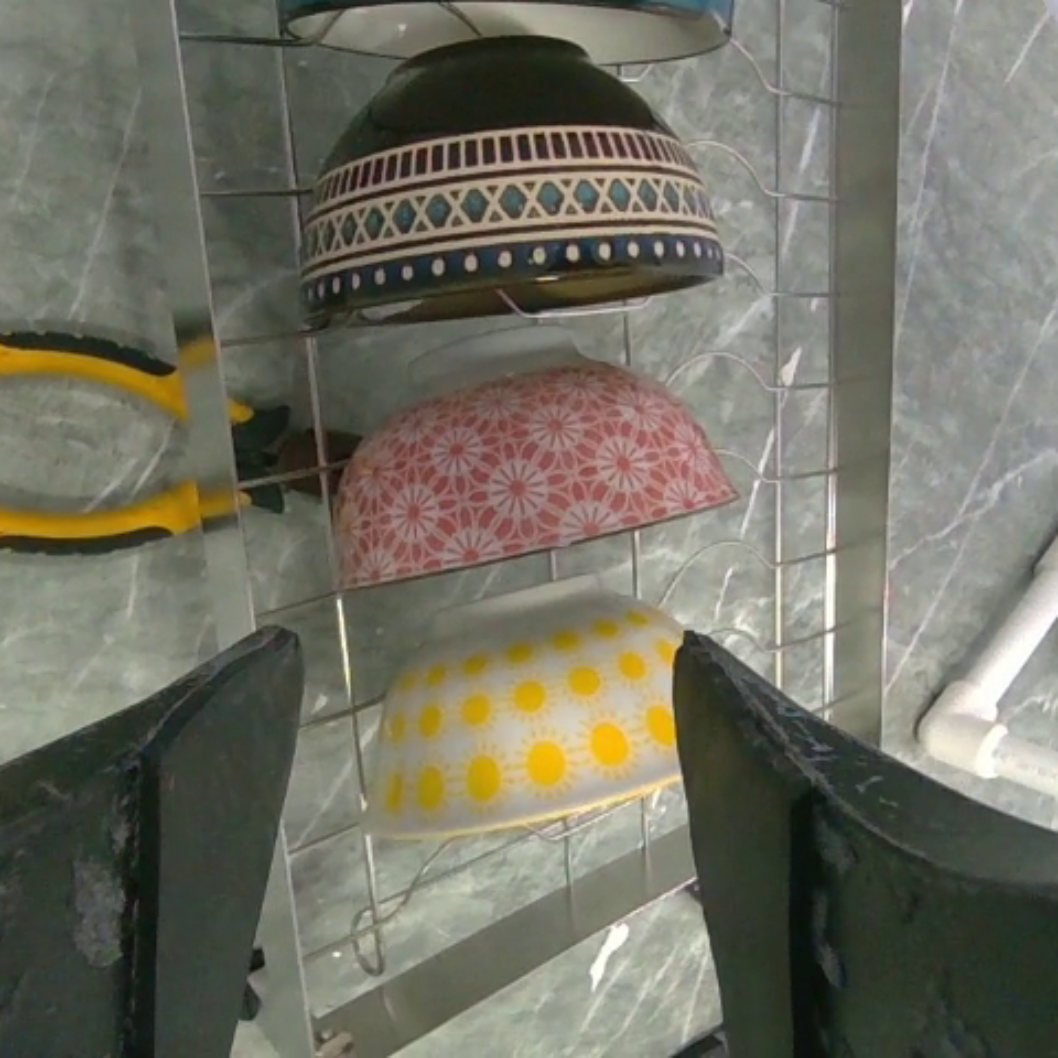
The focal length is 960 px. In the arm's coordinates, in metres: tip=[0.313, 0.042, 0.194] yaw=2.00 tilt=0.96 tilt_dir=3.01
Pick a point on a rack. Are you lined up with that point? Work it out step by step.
Rack: at (360, 1003)
Going straight down, the gripper lands at: (159, 534)
Offset right in the image ≈ 0.076 m
Offset up in the image ≈ -0.192 m
Image right, in the arm's axes = (cos(yaw), sin(yaw)) = (cos(2.00), sin(2.00)) = (-0.416, 0.909)
Image up, in the arm's axes = (-sin(yaw), cos(yaw)) = (-0.909, -0.416)
Move = offset right × image right + offset up × image up = 0.076 × (-0.416, 0.909) + (-0.192) × (-0.909, -0.416) = (0.143, 0.149) m
Goal = tip + move = (0.313, 0.042) + (0.143, 0.149) = (0.456, 0.191) m
Length of the move = √(0.143² + 0.149²) = 0.207 m
Lined up (within 0.02 m)? 0.207 ≥ 0.02, so no
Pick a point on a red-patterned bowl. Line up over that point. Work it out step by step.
Red-patterned bowl: at (543, 461)
Going straight down, the gripper lands at: (159, 534)
Offset right in the image ≈ 0.054 m
Offset up in the image ≈ 0.026 m
Image right, in the arm's axes = (cos(yaw), sin(yaw)) = (cos(2.00), sin(2.00)) = (-0.416, 0.909)
Image up, in the arm's axes = (-sin(yaw), cos(yaw)) = (-0.909, -0.416)
Move = offset right × image right + offset up × image up = 0.054 × (-0.416, 0.909) + 0.026 × (-0.909, -0.416) = (-0.046, 0.038) m
Goal = tip + move = (0.313, 0.042) + (-0.046, 0.038) = (0.267, 0.080) m
Length of the move = √((-0.046)² + 0.038²) = 0.060 m
Lined up already (within 0.02 m)? 0.060 ≥ 0.02, so no
